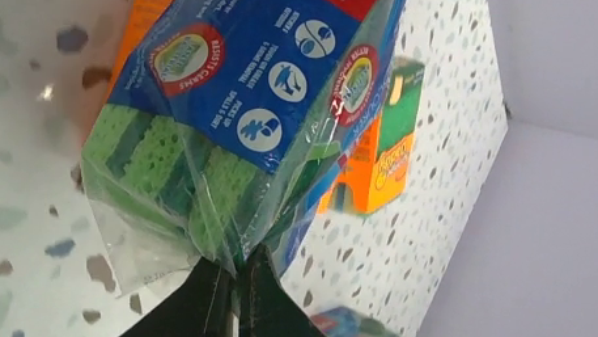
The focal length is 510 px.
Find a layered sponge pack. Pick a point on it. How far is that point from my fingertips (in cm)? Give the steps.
Where the fingertips would meet: pixel (239, 250), depth: about 14.8 cm
Layered sponge pack: pixel (240, 101), depth: about 13.2 cm
Forward = object depth - fingertip depth = 13.2 - 14.8 = -1.6 cm
Right of the fingertips: about 0.1 cm
Down from the fingertips: about -4.1 cm
Straight-line distance = sqrt(forward^2 + right^2 + down^2) = sqrt((-1.6)^2 + 0.1^2 + (-4.1)^2) = 4.4 cm
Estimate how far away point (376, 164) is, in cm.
40.4
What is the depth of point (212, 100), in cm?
13.2
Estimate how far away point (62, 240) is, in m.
0.256
